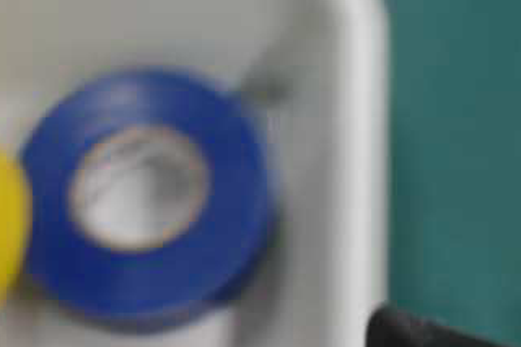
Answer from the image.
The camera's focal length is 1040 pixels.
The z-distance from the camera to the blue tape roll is 0.27m.
